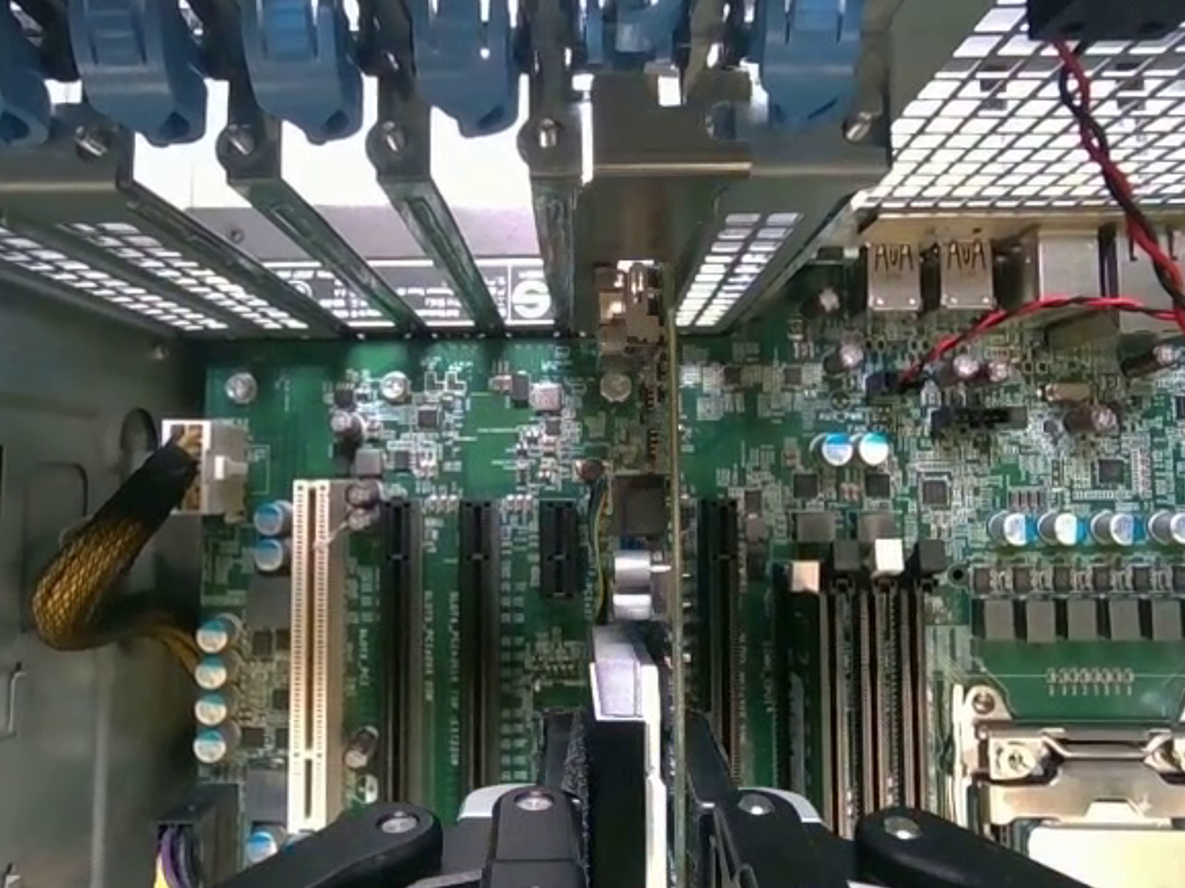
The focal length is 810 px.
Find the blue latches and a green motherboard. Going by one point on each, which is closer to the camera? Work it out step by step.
Blue latches: pixel (460, 23), depth ~ 9.2 cm
Green motherboard: pixel (484, 425), depth ~ 21.6 cm
Compare the depths: 9.2 < 21.6
Closer to the camera: blue latches
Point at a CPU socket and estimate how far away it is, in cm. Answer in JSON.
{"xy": [1097, 802], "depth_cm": 19.8}
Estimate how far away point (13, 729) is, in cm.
15.5
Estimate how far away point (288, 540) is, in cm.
21.2
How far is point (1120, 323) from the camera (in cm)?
18.3
